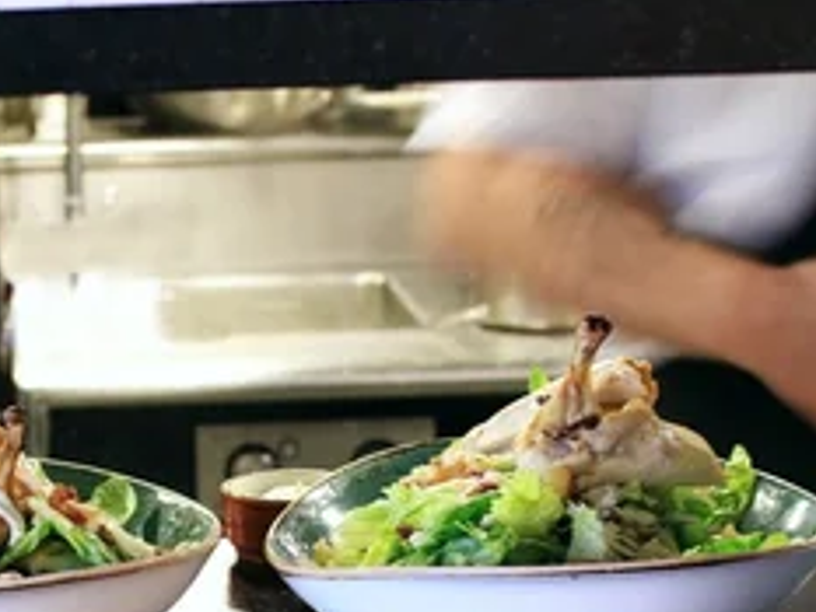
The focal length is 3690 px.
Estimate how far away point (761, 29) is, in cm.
143.2
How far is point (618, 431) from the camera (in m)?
1.607
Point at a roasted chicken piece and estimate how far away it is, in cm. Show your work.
Location: (586, 431)
Opposite edges: (415, 473), (695, 431)
Size in pixels = sqrt((695 - 415)**2 + (473 - 431)**2) = 283 px
Actual size ~ 12.4 cm
Depth = focal length * actual size / size in pixels = 3690 * 12.4 / 283 = 161.7 cm
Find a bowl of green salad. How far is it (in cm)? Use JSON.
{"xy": [555, 533], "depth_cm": 159.3}
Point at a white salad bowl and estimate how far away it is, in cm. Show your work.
Location: (548, 589)
Opposite edges: (267, 561), (807, 582)
Size in pixels = sqrt((807 - 267)**2 + (582 - 561)**2) = 540 px
Actual size ~ 23.0 cm
Depth = focal length * actual size / size in pixels = 3690 * 23.0 / 540 = 157.2 cm
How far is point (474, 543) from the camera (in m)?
1.592
